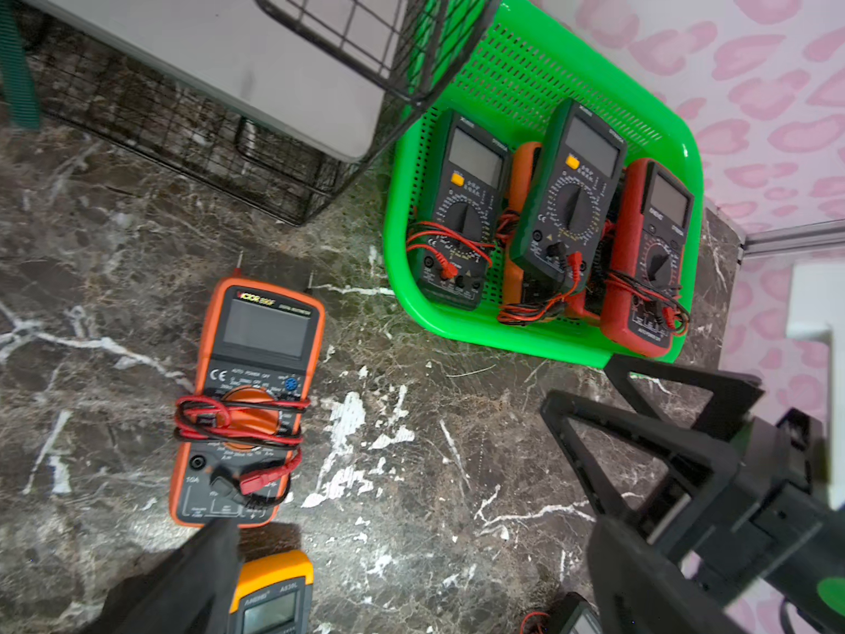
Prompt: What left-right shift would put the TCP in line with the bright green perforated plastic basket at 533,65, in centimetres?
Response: right by 10.7 centimetres

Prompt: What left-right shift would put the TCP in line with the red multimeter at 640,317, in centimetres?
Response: right by 22.9 centimetres

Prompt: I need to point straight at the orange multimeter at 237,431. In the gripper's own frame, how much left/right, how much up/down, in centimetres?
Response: left by 12.2 centimetres; down by 8.6 centimetres

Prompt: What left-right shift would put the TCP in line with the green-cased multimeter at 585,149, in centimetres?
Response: right by 16.9 centimetres

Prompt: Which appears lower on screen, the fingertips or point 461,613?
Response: point 461,613

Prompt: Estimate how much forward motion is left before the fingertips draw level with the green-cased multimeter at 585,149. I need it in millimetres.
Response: 337 millimetres

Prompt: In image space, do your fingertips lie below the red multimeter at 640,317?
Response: yes

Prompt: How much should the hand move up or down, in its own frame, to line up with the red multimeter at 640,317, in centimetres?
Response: down by 7.0 centimetres

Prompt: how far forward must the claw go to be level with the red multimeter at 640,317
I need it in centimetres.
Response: 27.5 centimetres

